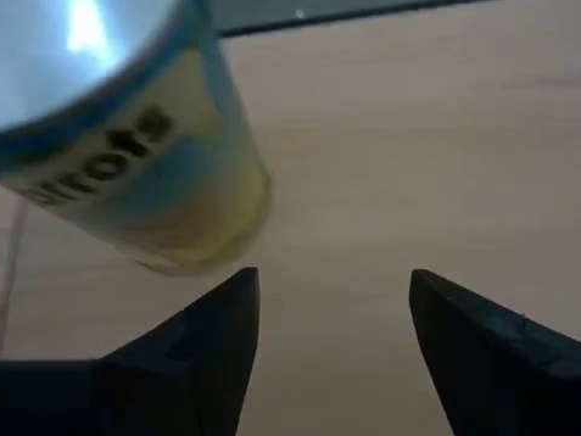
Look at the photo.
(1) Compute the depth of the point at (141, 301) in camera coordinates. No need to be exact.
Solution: The depth is 0.16m.
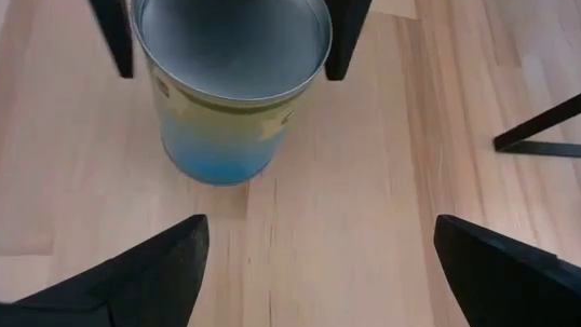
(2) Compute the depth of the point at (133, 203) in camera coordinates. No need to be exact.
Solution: The depth is 0.18m.
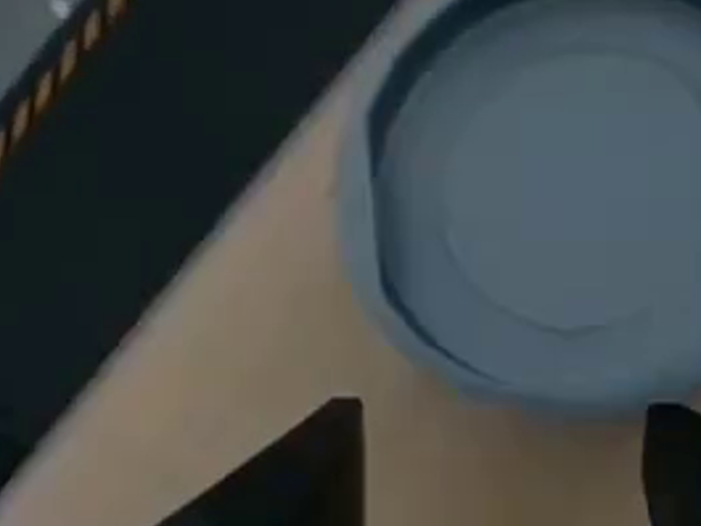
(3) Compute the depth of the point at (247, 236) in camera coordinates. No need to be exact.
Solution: The depth is 0.16m.
